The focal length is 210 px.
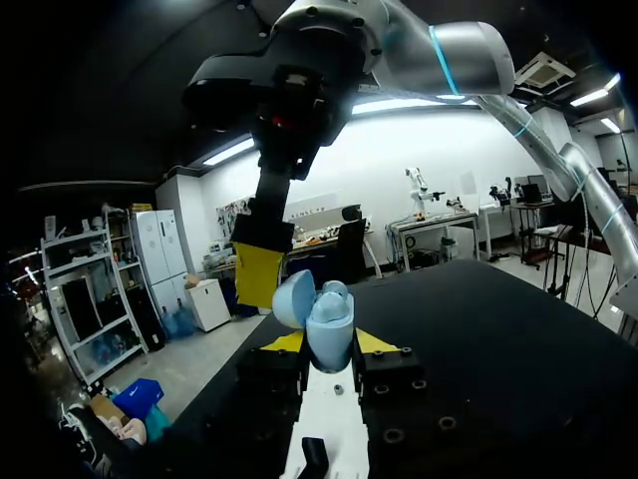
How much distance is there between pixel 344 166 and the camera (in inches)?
116.72

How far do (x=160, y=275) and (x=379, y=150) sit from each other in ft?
12.338

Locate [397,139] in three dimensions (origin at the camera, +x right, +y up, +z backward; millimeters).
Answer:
(969, 1710, -2783)

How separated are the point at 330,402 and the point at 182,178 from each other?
13.361 ft

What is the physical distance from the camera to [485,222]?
232.5cm

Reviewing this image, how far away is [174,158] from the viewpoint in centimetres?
275.7

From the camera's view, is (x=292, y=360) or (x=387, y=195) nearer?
(x=292, y=360)

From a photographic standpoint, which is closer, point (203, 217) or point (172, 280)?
point (172, 280)

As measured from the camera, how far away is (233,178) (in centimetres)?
323.2

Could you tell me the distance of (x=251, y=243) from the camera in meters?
0.092

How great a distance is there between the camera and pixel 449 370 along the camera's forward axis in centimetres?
22.3

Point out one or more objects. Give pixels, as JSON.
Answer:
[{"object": "lid", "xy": [293, 298]}]

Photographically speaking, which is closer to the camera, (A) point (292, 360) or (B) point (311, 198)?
(A) point (292, 360)

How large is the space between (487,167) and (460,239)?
1.386 metres

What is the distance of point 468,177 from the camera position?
2443 millimetres

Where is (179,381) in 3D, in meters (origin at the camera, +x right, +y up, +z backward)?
(-1.396, -1.183, -1.244)

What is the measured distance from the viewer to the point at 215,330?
230.2 cm

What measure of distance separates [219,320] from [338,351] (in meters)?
2.878
